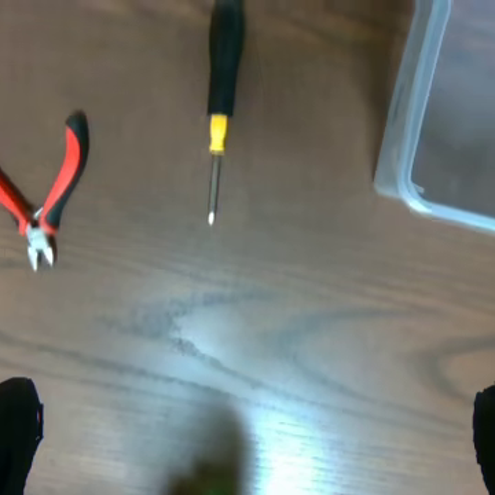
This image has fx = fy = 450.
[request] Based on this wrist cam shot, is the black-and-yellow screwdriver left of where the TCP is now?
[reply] Yes.
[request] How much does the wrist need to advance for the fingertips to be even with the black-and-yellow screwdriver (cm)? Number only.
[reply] 26.9
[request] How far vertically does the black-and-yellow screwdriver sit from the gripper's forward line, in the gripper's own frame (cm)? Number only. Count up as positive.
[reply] 7.8
